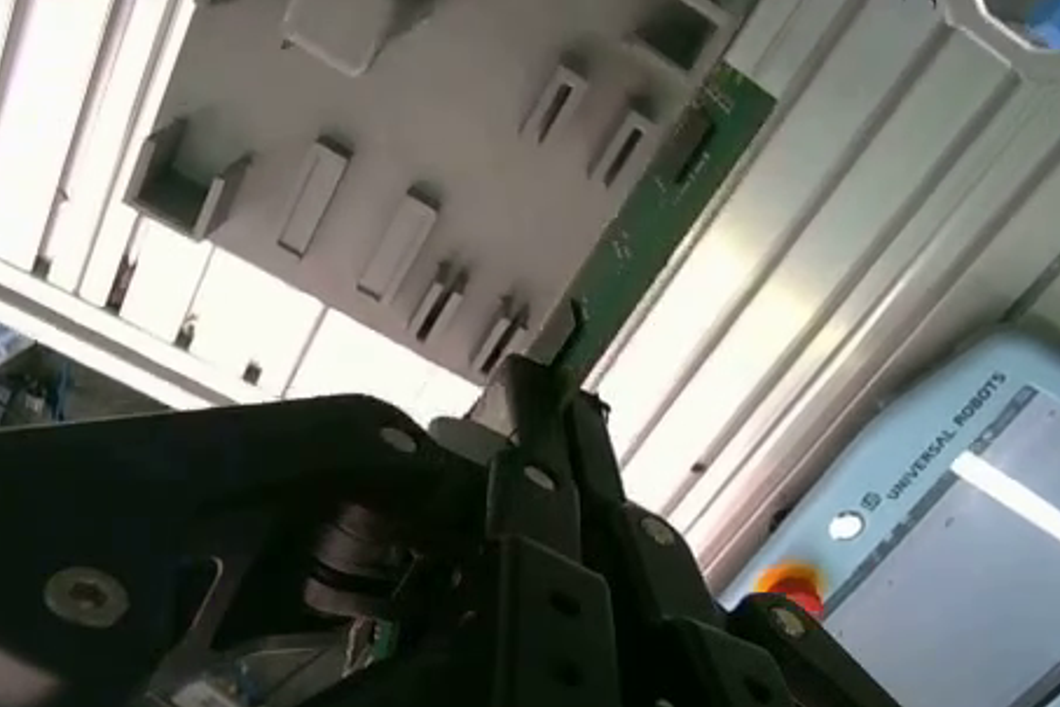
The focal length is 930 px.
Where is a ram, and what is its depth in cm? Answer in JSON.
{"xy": [663, 214], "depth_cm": 16.8}
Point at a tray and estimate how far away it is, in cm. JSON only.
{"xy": [417, 57], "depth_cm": 40.7}
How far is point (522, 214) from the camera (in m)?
0.440
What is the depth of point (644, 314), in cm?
47.0
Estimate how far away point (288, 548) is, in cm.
11.0
